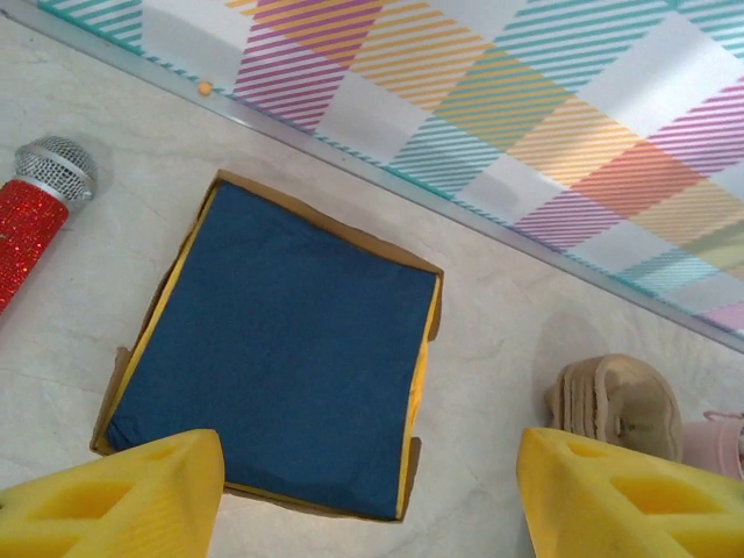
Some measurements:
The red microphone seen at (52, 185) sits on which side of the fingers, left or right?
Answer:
Left
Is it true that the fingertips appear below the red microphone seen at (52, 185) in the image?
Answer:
Yes
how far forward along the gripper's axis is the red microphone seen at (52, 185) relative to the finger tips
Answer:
230 mm
